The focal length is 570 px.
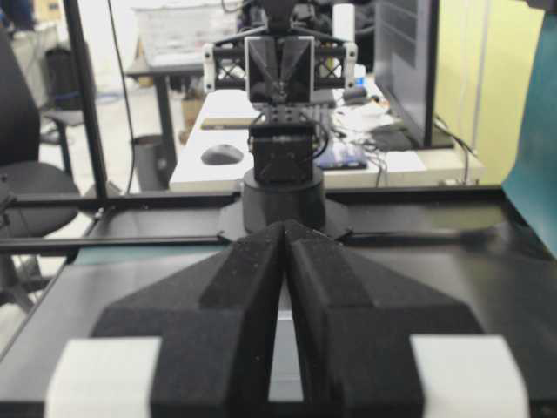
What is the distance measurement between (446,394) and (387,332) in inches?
0.43

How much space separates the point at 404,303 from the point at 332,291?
0.013 m

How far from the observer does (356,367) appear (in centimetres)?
7.7

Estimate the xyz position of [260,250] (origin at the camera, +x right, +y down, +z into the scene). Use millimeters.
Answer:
(-3, 7, 121)

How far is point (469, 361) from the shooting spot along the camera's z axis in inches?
3.02

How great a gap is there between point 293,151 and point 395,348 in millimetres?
649

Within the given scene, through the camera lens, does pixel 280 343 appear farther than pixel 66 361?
Yes

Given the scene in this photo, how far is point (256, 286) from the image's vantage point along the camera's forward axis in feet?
0.318

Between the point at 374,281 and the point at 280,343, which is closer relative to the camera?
the point at 374,281

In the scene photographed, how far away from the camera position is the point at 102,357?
7.5 centimetres

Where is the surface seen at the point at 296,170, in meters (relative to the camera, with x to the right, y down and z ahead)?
(0.028, -0.061, 0.733)

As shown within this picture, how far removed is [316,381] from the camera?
0.343 ft

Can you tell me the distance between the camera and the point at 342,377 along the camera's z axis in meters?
0.077

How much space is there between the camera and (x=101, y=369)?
0.073 m

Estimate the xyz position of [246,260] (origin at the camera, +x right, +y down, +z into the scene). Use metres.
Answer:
(-0.006, 0.009, 0.113)

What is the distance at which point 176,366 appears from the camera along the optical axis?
7.8 cm

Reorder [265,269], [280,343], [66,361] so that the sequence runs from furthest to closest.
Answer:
[280,343]
[265,269]
[66,361]

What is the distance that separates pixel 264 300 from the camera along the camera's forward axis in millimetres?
106

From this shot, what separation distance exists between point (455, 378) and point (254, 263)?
0.046 meters

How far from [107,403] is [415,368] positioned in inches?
1.59

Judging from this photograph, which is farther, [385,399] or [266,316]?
[266,316]

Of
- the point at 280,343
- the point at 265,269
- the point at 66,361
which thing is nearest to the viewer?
the point at 66,361
